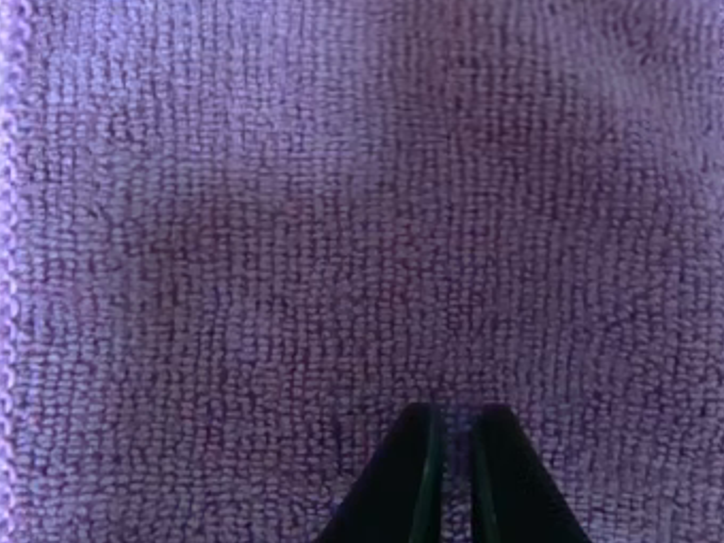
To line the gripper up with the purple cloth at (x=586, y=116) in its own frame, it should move 0.02m to the right and 0.04m up.
